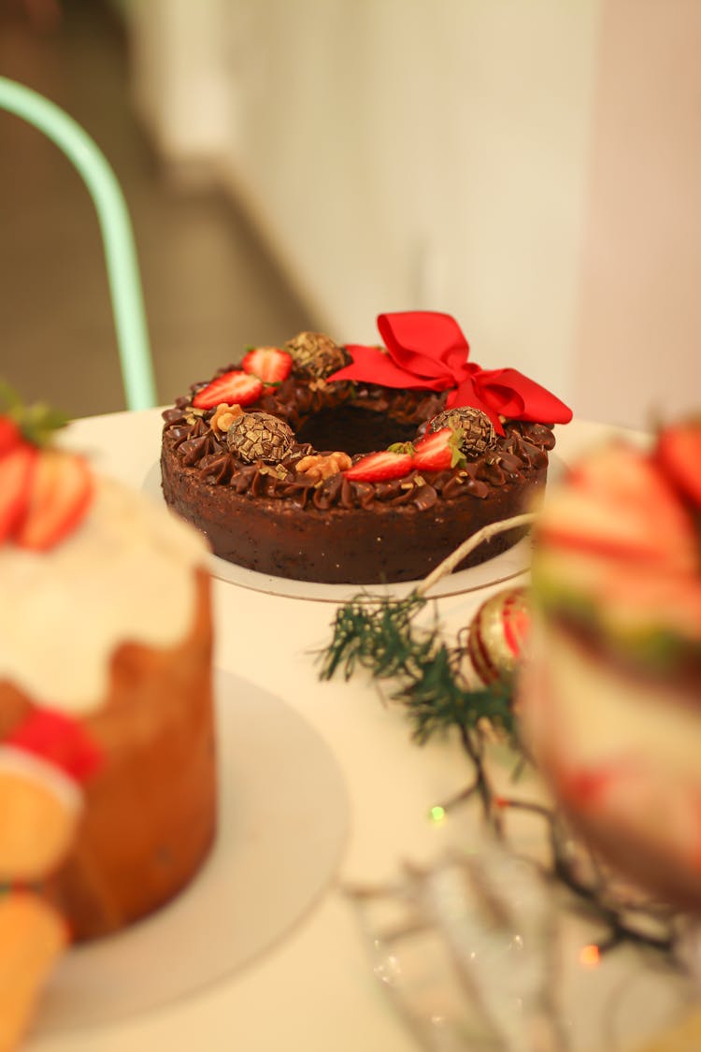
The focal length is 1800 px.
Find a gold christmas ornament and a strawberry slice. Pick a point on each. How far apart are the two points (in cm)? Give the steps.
Gold christmas ornament: pixel (499, 636), depth ≈ 80.6 cm
Strawberry slice: pixel (55, 499), depth ≈ 67.1 cm
Difference across the image ≈ 18.7 cm
Depth difference = 80.6 - 67.1 = 13.5 cm
Total distance = √(difference across the image² + depth difference²) = √(18.7² + 13.5²) = 23.1 cm
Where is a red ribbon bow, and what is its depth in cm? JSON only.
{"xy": [448, 369], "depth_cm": 107.6}
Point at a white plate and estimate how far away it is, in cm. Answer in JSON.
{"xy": [344, 594], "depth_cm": 94.9}
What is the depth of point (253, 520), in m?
0.97
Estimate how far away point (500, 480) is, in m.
0.98
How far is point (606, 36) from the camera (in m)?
1.40
